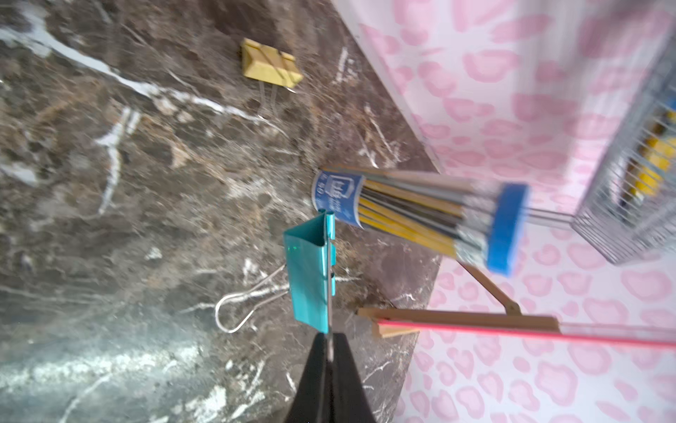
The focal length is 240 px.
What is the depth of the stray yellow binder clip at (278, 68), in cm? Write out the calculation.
True size: about 5.5 cm
Opposite edges: (242, 56), (302, 77)
Size in pixels = sqrt((302 - 242)^2 + (77 - 56)^2) = 64 px
Depth = focal length * true size / size in pixels = 240 * 5.5 / 64 = 20.6 cm
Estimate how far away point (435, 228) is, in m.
0.197
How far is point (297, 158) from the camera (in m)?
0.270
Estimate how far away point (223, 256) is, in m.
0.229
